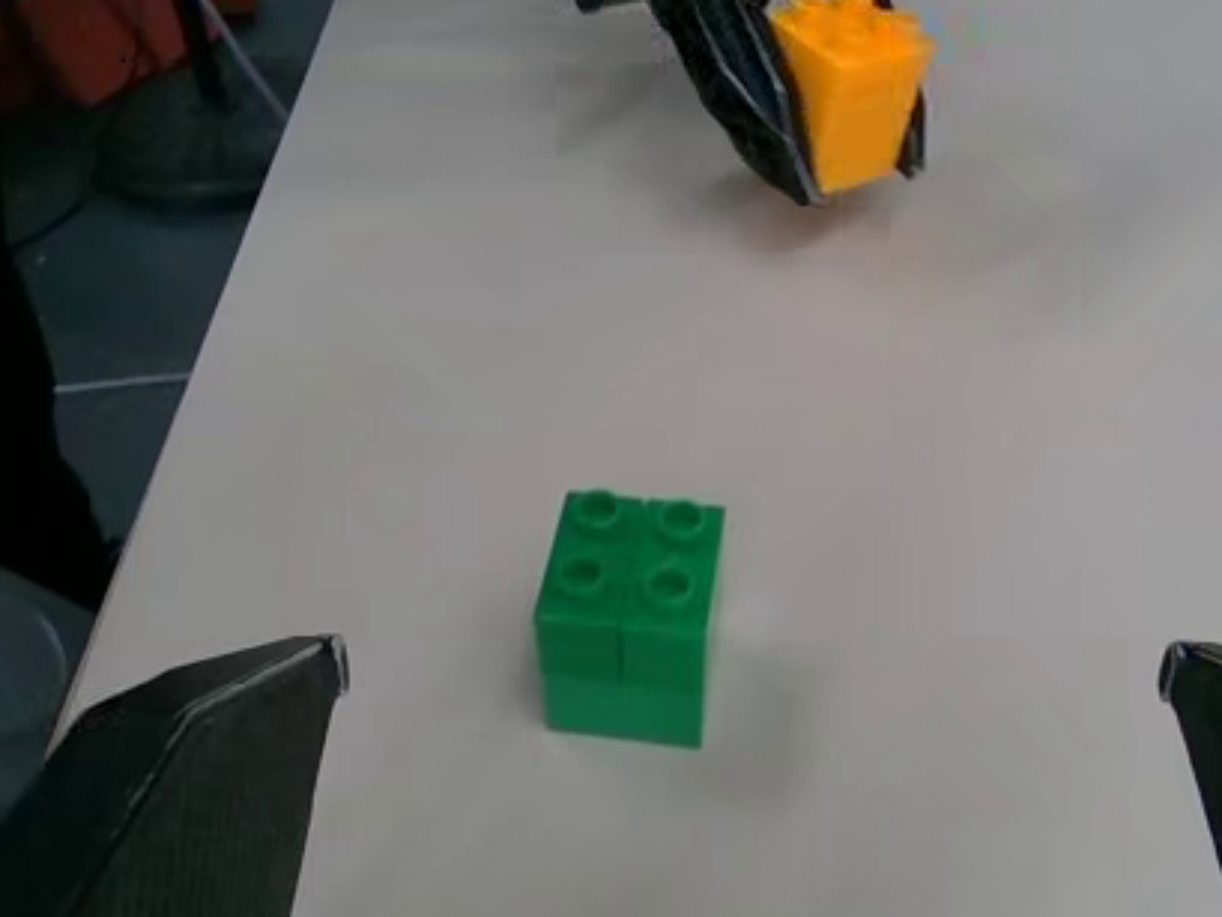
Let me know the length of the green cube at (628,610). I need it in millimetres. 44 mm
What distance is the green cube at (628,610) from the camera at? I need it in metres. 0.194 m
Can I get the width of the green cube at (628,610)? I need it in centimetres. 2.9 cm
